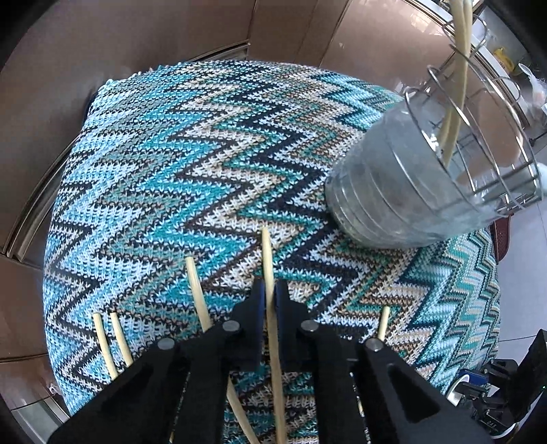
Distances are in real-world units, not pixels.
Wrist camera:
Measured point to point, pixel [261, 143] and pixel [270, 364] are 0.156 m apart.
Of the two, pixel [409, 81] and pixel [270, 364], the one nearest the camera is pixel [270, 364].
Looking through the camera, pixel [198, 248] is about 0.123 m away.
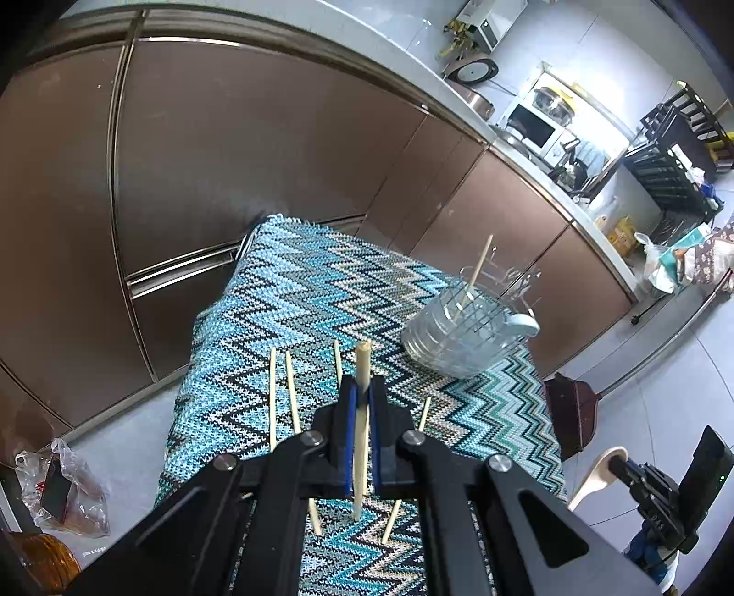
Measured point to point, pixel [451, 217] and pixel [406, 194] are 0.449 m apart.
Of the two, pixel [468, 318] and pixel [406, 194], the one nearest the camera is pixel [468, 318].
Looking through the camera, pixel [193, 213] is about 0.308 m away.
